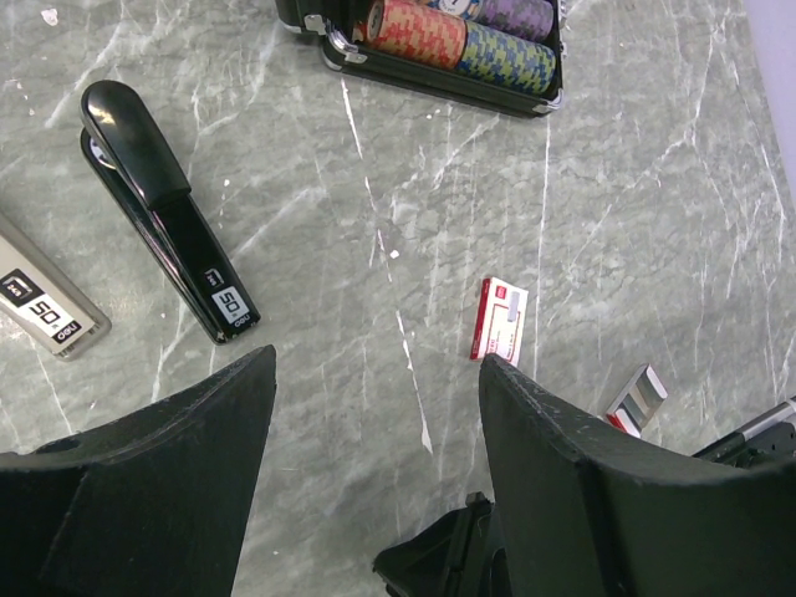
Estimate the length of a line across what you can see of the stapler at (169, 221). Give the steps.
Physical span: about 14.3 cm
Opposite edges: (88, 88), (238, 334)
Span in pixels = sqrt((238 - 88)^2 + (334 - 88)^2) = 288 px
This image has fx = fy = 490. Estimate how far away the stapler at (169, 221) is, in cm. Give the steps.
Depth = focal length * physical span / span in pixels = 490 * 14.3 / 288 = 24.3 cm
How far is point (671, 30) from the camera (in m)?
0.554
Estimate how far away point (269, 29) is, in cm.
34.5
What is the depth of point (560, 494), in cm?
7.5
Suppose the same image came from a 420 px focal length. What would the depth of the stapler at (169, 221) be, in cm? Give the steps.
Depth = focal length * physical span / span in pixels = 420 * 14.3 / 288 = 20.9 cm
